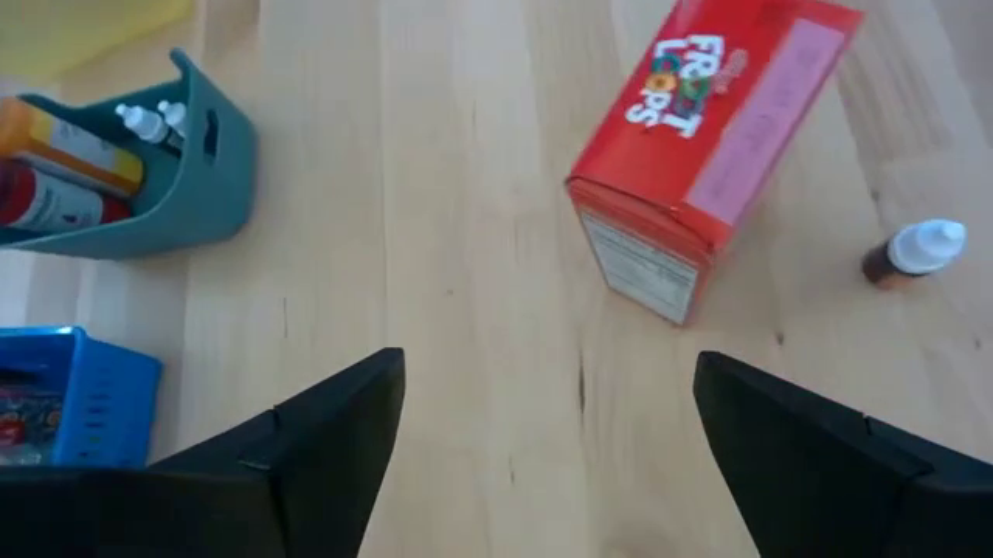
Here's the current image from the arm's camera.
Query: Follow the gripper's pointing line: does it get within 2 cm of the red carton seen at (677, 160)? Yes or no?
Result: No.
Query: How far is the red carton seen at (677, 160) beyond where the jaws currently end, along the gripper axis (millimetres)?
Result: 27
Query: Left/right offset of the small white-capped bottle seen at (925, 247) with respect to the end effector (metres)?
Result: 0.138 to the right
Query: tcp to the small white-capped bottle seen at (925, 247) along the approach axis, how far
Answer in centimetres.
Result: 7.1
